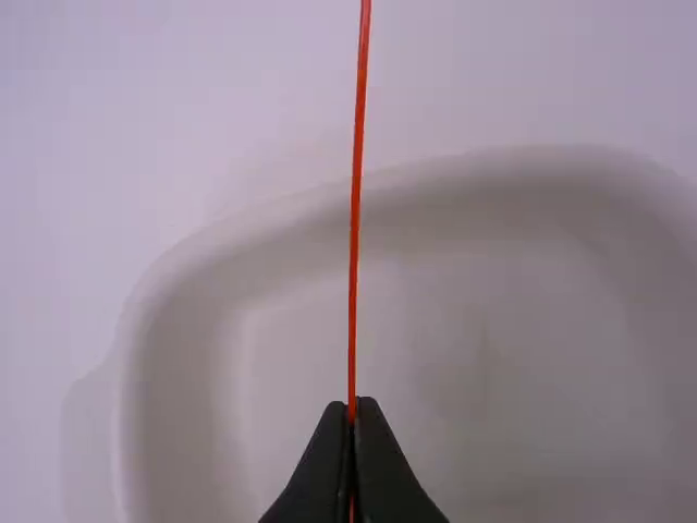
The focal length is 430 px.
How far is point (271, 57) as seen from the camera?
0.205 m

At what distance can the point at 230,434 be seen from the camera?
0.570ft

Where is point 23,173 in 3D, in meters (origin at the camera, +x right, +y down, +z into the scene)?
(-0.185, -0.052, 0.239)

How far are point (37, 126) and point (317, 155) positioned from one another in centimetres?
17.7

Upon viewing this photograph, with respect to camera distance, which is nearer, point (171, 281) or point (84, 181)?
point (171, 281)

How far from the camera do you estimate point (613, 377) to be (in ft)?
0.455

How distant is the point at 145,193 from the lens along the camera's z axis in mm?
212

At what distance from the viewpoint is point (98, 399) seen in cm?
19.8

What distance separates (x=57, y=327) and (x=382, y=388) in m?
0.169

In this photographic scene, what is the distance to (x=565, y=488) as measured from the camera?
0.138 m

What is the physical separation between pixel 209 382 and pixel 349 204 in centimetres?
9.6

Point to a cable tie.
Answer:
[355,218]

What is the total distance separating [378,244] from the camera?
163 millimetres

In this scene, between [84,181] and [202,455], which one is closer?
[202,455]

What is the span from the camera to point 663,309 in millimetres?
125

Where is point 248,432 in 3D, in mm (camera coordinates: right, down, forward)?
(-41, 67, 172)

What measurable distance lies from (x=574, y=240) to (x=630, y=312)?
2.9 cm

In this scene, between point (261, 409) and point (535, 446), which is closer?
point (535, 446)
